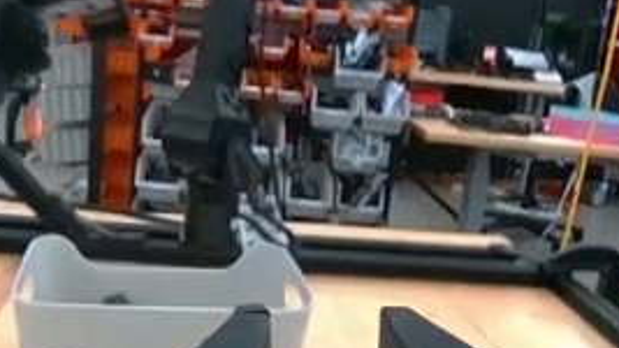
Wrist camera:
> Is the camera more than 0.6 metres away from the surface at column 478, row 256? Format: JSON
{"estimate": true}
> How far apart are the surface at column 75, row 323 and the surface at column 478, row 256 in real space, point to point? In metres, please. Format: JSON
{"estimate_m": 0.533}
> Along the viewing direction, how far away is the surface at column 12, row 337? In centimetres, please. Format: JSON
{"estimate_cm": 57.2}
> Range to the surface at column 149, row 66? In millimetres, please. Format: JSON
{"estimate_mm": 2583}
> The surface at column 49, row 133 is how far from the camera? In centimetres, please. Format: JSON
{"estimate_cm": 287.8}
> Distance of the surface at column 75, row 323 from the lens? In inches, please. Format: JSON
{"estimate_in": 17.6}
